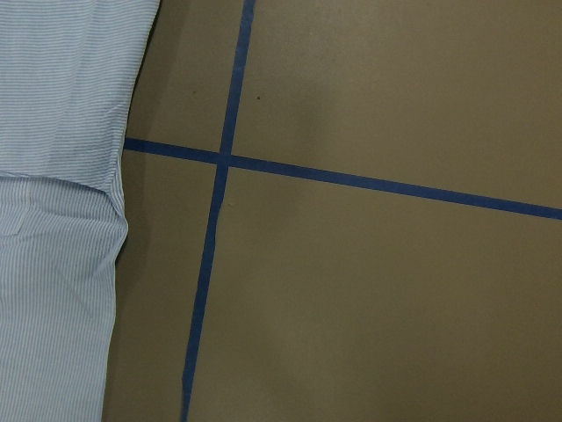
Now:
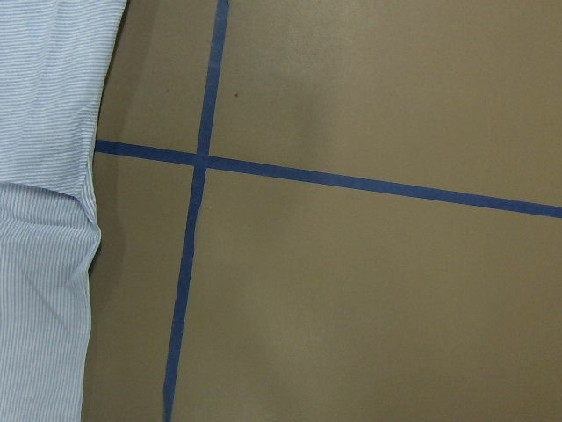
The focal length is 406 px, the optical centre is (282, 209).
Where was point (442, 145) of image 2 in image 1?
[454, 149]
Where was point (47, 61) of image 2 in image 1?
[82, 63]
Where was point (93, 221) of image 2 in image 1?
[121, 214]
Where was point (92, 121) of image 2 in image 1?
[122, 120]
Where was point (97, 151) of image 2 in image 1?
[126, 149]
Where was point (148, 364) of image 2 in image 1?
[169, 353]
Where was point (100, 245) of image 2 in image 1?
[127, 238]
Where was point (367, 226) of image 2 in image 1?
[381, 225]
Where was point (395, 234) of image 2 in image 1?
[408, 233]
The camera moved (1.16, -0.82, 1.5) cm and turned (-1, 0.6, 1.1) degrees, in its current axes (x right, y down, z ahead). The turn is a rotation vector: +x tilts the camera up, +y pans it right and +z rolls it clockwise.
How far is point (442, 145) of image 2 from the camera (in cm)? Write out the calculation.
Match in image 1: (454, 149)
Lens distortion: small
With the camera's turn undone = (454, 149) rotated by (1, -0.6, -1.1) degrees = (448, 139)
Disparity in x = 448 − 442 = 6 px, too small to triangulate
Estimated depth ≈ 35.0 cm
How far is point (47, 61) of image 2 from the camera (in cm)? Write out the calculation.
Match in image 1: (82, 63)
Lens distortion: small
With the camera's turn undone = (82, 63) rotated by (1, -0.6, -1.1) degrees = (73, 58)
Disparity in x = 73 − 47 = 26 px
Pixels from centre = 73 − 282 = -209 px
Depth = (focal length × move right − pixels from centre × move ahead) / disparity = (406 × 1.16 − (-209) × 1.5) / 26 = (470.96 − (-313.5)) / 26 = 784.46 / 26 = 30.2 cm
